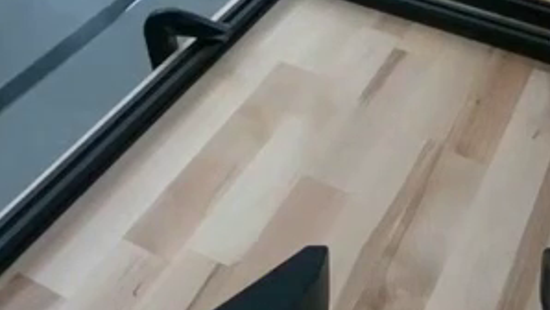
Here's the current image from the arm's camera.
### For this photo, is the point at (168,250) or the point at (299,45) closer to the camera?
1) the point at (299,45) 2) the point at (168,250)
2)

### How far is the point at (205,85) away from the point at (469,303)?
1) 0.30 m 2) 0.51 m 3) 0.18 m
1)

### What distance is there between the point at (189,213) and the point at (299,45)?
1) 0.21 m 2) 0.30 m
1)

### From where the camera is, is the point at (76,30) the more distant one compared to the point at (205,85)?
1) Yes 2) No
1)

